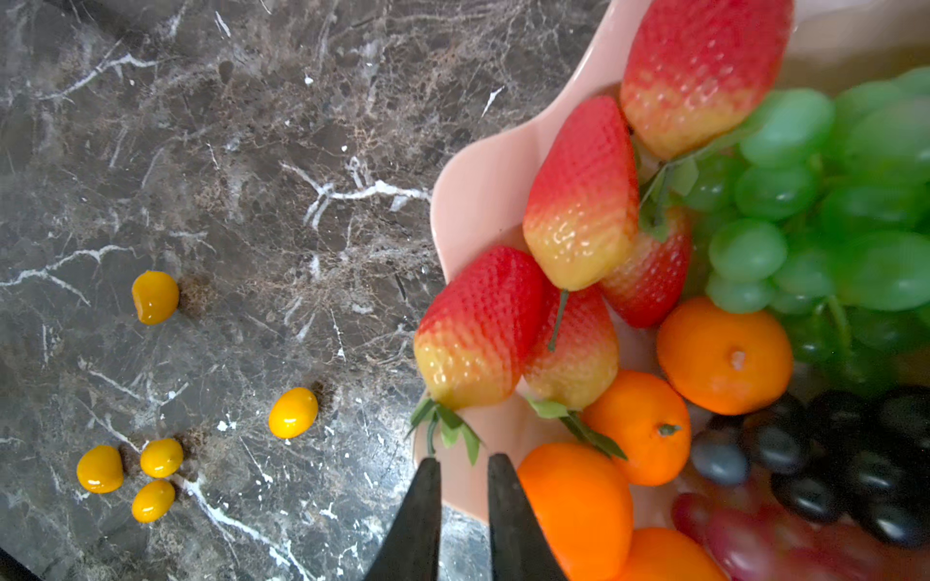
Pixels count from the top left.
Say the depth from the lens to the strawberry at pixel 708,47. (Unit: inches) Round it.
approx. 3 inches

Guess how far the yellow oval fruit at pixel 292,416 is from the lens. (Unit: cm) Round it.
approx. 21 centimetres

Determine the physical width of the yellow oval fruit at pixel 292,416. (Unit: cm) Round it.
approx. 4 centimetres

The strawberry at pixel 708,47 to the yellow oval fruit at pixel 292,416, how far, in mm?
approx. 250 millimetres

